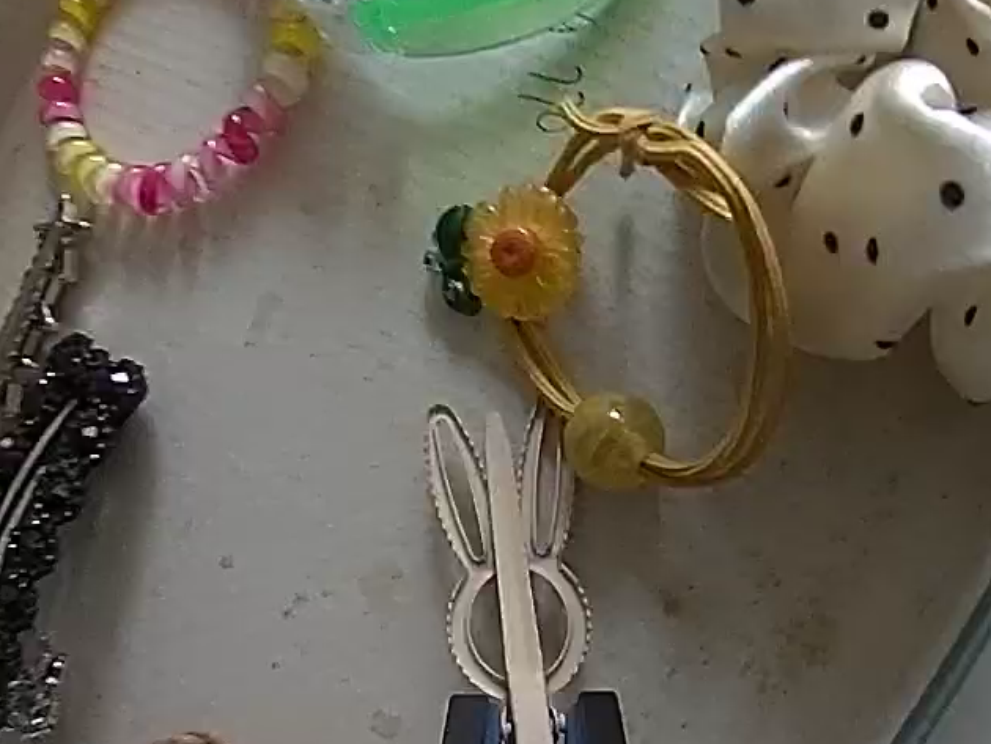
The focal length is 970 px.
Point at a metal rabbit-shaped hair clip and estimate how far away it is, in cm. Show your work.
Position in the image: (501, 513)
Edge pixels: (452, 601), (577, 586)
Size in pixels = √((577 − 452)² + (601 − 586)²) = 126 px
Real size ≈ 1.7 cm
Depth = focal length × real size / size in pixels = 970 × 1.7 / 126 = 13.1 cm
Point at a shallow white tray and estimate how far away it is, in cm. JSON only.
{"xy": [255, 578], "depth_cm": 15.4}
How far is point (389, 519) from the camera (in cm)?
14.7
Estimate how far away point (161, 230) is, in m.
0.16
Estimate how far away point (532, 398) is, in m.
0.14
